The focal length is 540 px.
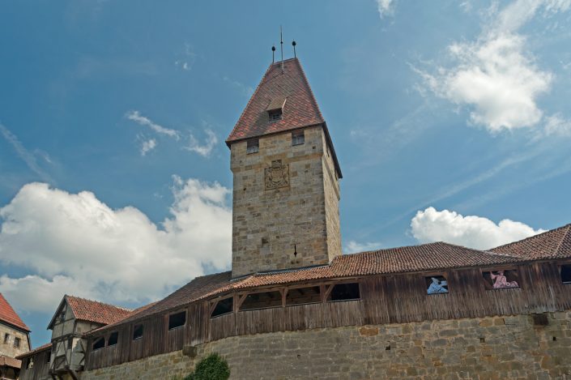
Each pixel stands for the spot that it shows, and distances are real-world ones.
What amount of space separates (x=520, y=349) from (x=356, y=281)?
210 inches

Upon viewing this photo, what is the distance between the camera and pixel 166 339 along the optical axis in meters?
20.5

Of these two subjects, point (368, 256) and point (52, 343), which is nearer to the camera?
point (368, 256)

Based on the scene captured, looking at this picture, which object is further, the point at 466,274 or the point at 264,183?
the point at 264,183

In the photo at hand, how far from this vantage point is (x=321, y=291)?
18469 millimetres

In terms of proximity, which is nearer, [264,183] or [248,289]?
[248,289]

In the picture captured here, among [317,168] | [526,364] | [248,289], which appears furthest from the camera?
[317,168]

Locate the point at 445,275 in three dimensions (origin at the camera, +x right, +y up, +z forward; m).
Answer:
(5.19, -2.78, 17.61)

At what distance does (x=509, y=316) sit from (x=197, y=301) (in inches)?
417

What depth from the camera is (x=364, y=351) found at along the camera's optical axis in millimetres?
17172

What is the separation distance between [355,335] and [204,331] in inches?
217

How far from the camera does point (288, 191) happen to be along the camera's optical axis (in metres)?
23.5

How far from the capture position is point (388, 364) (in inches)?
663

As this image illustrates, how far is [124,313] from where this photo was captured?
27250 millimetres

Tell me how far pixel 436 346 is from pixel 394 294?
2052mm

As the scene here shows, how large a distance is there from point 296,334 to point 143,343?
271 inches

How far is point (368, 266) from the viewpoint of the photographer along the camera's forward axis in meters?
19.1

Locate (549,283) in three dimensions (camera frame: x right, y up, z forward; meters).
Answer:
(8.13, -2.87, 16.77)

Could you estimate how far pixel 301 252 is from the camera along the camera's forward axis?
72.5 ft

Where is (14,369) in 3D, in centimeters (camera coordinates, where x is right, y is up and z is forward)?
(-1543, -1023, 3095)

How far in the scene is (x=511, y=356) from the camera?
16.1m

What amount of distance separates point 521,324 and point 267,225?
417 inches

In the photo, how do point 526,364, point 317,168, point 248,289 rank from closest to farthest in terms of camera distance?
point 526,364, point 248,289, point 317,168
